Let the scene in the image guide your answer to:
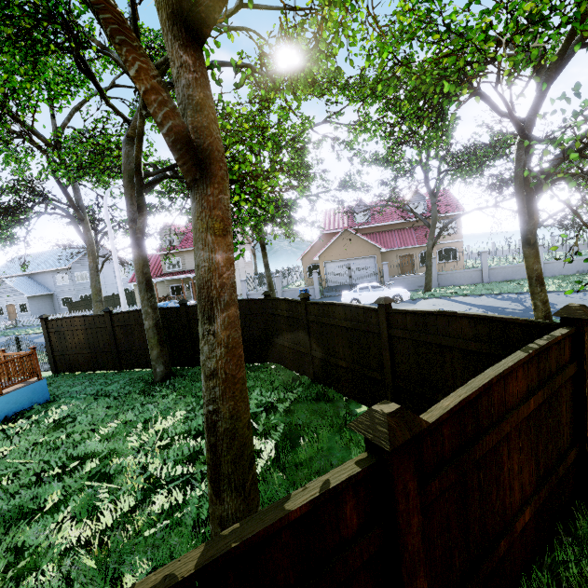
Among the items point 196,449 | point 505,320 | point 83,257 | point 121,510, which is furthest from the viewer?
point 83,257

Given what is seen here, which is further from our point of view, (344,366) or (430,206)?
(430,206)

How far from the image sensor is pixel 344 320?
23.0 feet

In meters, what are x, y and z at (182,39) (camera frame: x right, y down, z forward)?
(-1.13, -2.59, 3.02)

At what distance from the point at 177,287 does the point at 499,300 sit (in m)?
30.3

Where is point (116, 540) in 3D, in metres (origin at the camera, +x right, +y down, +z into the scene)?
(-2.35, 3.27, 3.97)

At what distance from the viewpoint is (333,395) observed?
808 centimetres

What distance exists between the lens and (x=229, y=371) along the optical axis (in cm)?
323

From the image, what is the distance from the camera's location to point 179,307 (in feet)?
36.9

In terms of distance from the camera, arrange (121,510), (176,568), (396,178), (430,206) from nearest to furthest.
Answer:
(176,568), (121,510), (396,178), (430,206)

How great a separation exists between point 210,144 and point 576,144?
6.47 m

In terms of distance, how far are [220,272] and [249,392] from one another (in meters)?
5.93

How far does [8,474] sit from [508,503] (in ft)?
27.4

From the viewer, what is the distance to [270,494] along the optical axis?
4.83 m

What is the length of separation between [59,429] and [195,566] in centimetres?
961

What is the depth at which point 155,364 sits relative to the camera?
10.2m

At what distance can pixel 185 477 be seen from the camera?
198 inches

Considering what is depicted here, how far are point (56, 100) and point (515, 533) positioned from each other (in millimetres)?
22599

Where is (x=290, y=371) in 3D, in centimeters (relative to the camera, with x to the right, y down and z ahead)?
(-11, 248, 955)

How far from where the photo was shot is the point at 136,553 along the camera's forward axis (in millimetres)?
3769

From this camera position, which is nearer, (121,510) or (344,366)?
(121,510)

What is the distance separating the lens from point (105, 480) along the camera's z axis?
5.38m

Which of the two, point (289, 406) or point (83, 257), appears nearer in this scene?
point (289, 406)
